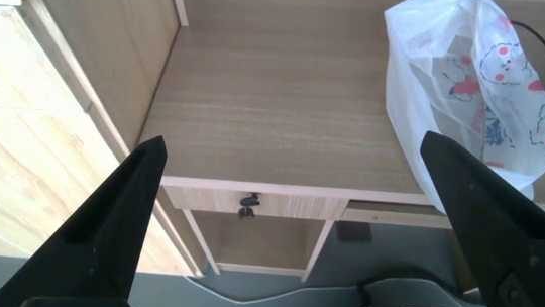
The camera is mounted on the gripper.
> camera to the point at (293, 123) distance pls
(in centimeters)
49.9 centimeters.
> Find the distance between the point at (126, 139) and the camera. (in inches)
17.3 inches.
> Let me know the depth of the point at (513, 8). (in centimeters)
68.8 centimeters.
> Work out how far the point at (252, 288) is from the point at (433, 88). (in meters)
0.800 meters.
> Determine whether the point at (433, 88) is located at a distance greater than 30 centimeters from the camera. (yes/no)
Yes.
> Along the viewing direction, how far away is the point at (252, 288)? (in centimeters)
104.4 centimeters.
